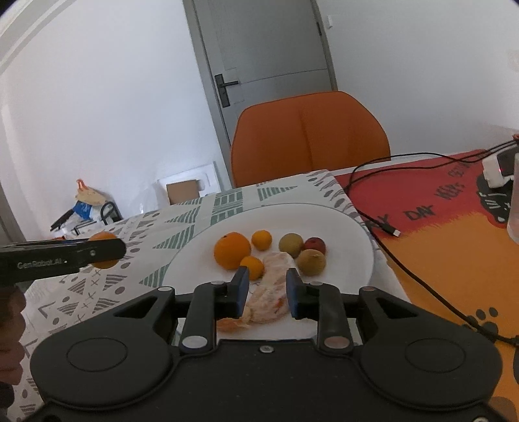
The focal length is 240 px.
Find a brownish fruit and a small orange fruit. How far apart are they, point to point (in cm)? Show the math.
Brownish fruit: pixel (310, 261), depth: about 22.2 cm
Small orange fruit: pixel (233, 246), depth: about 25.8 cm
Gap in the image plane: about 7.8 cm
Depth gap = 25.8 - 22.2 = 3.6 cm
Total distance = sqrt(gap in the image plane^2 + depth gap^2) = sqrt(7.8^2 + 3.6^2) = 8.6 cm
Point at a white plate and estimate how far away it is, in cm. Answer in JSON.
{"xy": [350, 260], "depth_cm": 21.0}
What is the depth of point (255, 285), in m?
0.240
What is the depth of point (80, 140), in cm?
147.1
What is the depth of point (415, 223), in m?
0.274
